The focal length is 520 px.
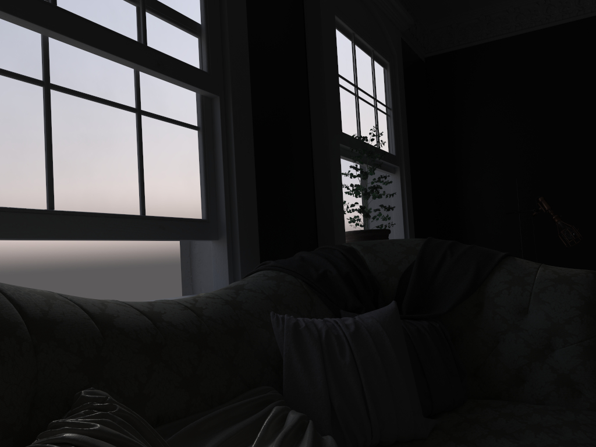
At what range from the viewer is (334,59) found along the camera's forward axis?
12.6 feet

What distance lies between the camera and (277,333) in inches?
66.4

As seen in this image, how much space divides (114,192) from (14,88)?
513 mm

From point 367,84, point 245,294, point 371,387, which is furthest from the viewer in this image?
point 367,84

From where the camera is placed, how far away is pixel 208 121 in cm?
257

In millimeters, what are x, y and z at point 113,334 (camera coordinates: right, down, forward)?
(-442, 240, 1233)

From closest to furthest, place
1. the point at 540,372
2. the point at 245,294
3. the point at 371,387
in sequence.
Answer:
the point at 371,387 < the point at 245,294 < the point at 540,372

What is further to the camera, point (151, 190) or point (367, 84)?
point (367, 84)

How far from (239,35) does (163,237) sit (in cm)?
120

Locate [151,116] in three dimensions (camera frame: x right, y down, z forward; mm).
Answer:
(-644, -515, 2269)

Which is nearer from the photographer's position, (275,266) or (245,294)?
(245,294)

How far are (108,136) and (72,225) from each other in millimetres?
417

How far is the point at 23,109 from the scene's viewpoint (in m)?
1.76

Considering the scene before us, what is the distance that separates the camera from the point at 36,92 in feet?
5.92

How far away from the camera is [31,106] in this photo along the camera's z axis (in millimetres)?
1782

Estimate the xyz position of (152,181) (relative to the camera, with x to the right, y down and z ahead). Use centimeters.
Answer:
(-64, -23, 225)

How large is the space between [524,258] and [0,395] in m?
5.93

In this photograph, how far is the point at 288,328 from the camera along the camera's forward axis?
1.67 m

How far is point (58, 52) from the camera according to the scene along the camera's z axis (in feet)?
6.20

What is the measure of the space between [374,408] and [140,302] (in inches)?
30.6

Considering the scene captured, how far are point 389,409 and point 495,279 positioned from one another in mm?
941

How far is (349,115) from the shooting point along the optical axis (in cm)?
408

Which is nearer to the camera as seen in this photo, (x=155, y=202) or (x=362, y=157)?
(x=155, y=202)
